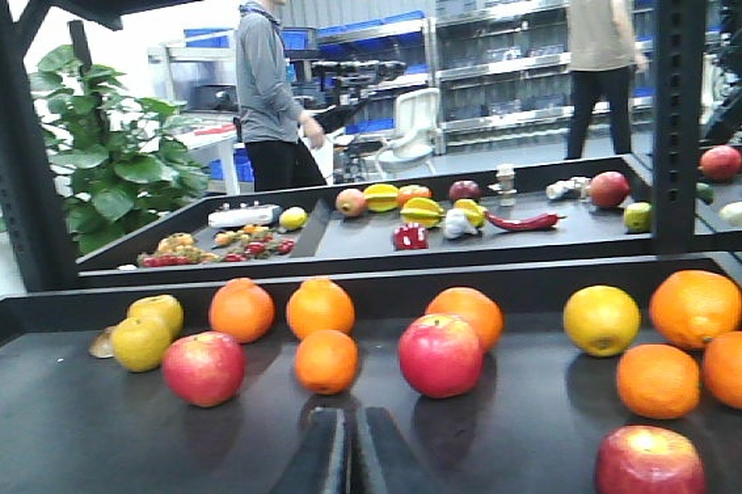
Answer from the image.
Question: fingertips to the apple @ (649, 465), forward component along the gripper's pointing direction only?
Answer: 11.2 in

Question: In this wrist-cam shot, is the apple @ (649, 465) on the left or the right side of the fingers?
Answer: right

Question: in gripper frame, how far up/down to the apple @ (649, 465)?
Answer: 8.2 in down

